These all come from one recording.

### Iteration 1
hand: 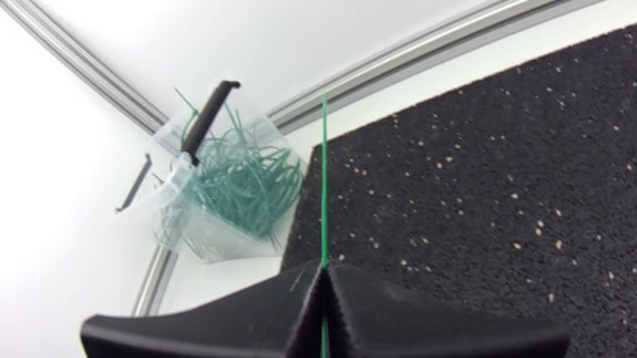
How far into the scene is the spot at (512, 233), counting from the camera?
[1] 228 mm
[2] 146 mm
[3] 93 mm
1

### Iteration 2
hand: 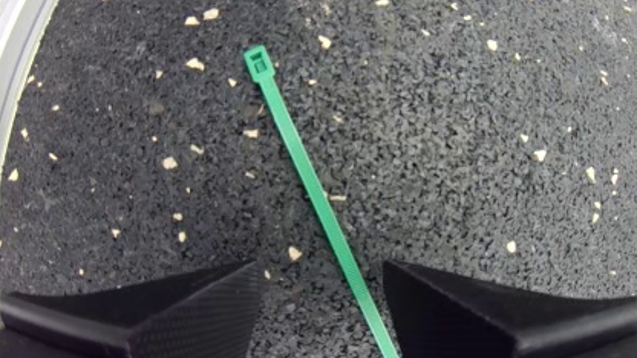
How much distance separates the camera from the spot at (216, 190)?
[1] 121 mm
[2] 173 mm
1
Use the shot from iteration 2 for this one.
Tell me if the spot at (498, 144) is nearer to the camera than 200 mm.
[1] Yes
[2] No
1
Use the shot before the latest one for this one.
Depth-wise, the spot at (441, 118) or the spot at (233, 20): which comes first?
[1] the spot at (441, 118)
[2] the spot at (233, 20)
1
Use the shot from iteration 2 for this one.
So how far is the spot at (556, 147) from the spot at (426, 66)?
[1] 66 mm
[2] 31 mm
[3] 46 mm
1
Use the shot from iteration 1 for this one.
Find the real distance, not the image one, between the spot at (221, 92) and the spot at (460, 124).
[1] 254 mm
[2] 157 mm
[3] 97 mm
1
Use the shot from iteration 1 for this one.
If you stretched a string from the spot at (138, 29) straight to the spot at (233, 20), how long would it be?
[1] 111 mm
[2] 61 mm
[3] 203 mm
3
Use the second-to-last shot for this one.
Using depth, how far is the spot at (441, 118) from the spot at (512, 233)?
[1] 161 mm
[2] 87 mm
1
